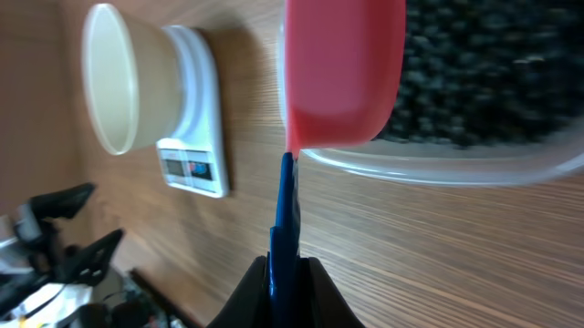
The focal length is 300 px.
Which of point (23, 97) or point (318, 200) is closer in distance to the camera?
point (318, 200)

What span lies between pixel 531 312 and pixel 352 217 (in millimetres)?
131

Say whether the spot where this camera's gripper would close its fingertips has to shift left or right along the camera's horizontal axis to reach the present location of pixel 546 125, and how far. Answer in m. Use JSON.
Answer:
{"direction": "right", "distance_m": 0.119}

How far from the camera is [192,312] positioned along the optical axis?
20.80 inches

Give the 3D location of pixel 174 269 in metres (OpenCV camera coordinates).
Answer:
(-0.214, 0.199, 0.553)

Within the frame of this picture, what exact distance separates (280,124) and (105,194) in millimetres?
716

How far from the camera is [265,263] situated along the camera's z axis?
0.280 feet

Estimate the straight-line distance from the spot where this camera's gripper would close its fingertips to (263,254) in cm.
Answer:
27.6

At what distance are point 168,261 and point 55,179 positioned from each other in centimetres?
62.8

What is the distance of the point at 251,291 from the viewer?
0.227 ft

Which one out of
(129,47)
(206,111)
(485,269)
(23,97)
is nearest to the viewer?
(485,269)

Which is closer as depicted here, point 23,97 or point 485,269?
point 485,269

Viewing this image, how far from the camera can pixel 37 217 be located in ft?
1.310

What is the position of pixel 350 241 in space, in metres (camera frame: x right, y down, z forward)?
(0.056, 0.071, 0.266)

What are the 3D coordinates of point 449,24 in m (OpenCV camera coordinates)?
(0.085, -0.074, 0.156)

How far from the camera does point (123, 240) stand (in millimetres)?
758

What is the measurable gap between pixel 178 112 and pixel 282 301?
12.36 inches

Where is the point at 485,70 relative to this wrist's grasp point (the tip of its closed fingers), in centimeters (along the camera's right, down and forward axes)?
(10.0, -8.2, 5.3)

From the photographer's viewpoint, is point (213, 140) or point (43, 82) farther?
point (43, 82)

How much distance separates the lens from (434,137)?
0.173 metres

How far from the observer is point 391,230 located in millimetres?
237

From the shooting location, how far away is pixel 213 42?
36.1 centimetres

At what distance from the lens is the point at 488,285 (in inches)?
7.64

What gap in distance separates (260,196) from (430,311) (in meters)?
0.199

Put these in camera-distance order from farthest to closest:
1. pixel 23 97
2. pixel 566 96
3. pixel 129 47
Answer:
pixel 23 97
pixel 129 47
pixel 566 96

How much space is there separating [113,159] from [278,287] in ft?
2.497

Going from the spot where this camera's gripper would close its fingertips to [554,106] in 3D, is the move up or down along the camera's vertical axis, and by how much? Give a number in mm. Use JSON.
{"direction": "up", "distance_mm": 61}
